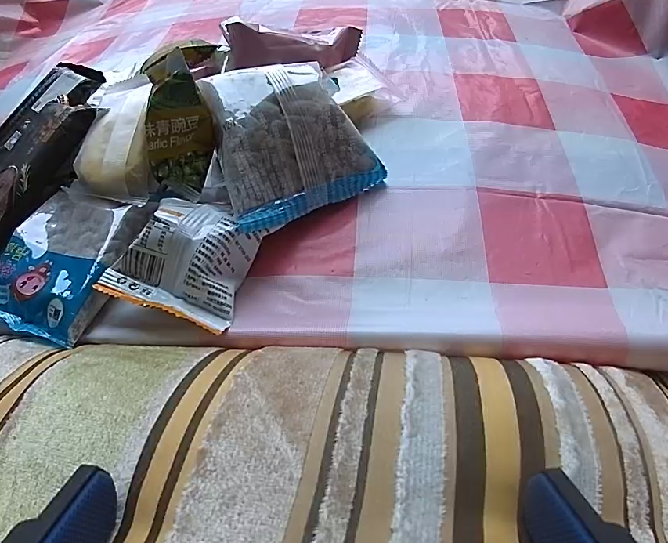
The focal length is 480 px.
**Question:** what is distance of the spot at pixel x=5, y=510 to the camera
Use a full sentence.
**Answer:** Relative to the camera, the spot at pixel x=5, y=510 sits at a depth of 9.4 cm.

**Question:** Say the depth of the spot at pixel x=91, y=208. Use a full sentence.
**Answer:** The camera sees the spot at pixel x=91, y=208 at a depth of 21.3 cm.

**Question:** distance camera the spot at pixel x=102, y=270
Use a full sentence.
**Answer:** The z-distance from the camera to the spot at pixel x=102, y=270 is 18.8 cm.

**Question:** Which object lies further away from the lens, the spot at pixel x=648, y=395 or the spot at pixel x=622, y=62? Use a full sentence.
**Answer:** Given the spot at pixel x=648, y=395 and the spot at pixel x=622, y=62, the farther one from the lens is the spot at pixel x=622, y=62.

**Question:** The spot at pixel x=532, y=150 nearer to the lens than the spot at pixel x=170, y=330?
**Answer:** No

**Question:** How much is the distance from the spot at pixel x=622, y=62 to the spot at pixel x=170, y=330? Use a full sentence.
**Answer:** The distance separating the spot at pixel x=622, y=62 and the spot at pixel x=170, y=330 is roughly 36.4 cm.

